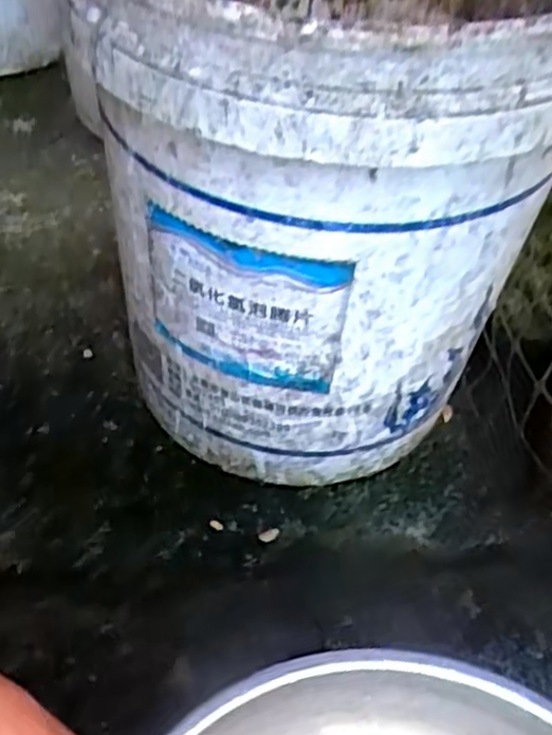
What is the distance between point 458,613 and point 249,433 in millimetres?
170

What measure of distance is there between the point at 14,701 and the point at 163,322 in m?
0.264

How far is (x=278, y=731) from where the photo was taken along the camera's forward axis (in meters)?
0.347

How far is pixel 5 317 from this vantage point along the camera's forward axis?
64.3cm

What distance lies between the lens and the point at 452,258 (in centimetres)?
40.4

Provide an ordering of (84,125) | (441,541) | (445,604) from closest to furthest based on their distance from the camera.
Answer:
(445,604), (441,541), (84,125)

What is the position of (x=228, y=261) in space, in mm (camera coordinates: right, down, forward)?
(-25, -56, 403)

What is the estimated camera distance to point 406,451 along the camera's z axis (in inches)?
22.23

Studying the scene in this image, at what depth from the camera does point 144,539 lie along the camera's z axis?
51.8 centimetres

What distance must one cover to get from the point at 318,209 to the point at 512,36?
0.353ft

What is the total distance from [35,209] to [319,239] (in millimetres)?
490

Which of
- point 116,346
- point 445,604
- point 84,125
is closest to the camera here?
point 445,604

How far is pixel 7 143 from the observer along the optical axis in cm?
85.6

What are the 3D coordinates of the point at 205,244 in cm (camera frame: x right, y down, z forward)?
(-3.7, -6.5, 40.2)

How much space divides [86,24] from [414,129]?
17.0 cm

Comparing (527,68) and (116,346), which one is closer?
(527,68)

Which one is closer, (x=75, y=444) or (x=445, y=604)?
(x=445, y=604)

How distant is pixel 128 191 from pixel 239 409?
15.5 cm

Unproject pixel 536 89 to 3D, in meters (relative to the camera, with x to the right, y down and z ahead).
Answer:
(0.107, -0.115, 0.330)

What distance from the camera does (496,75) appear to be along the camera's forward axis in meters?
0.318

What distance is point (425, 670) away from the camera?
0.335m

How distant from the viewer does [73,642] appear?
427 millimetres

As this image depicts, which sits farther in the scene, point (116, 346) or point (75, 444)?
point (116, 346)
